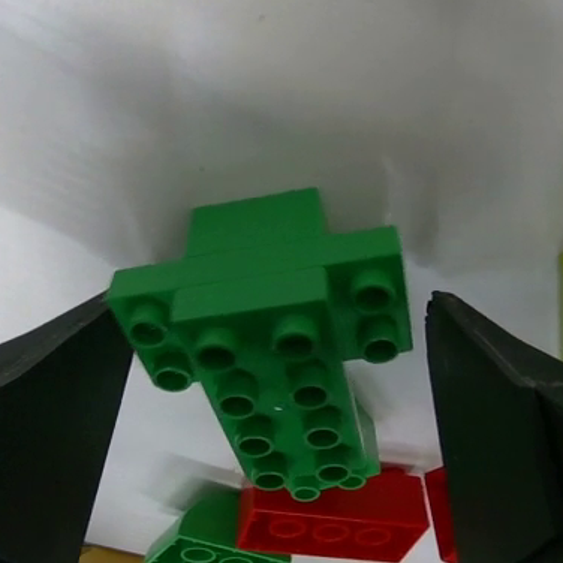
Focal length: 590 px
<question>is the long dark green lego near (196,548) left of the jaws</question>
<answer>yes</answer>
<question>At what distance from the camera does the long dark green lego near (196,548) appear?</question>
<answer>215 millimetres</answer>
